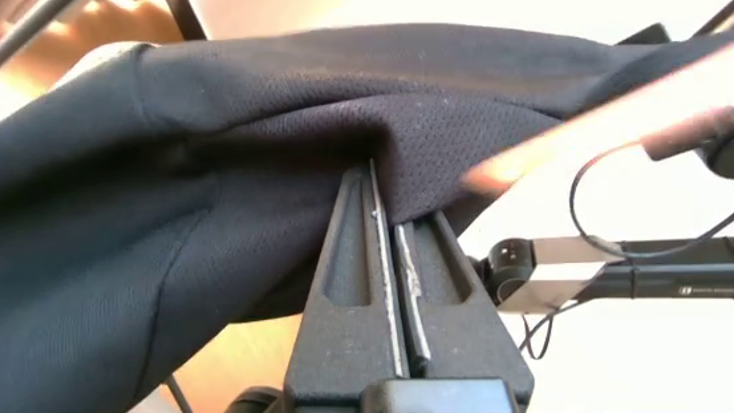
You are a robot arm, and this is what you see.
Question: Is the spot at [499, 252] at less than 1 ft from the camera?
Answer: No

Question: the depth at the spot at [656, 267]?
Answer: Approx. 1.7 ft

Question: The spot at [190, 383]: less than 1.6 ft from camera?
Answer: No

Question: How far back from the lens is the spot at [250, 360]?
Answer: Approx. 4.8 ft

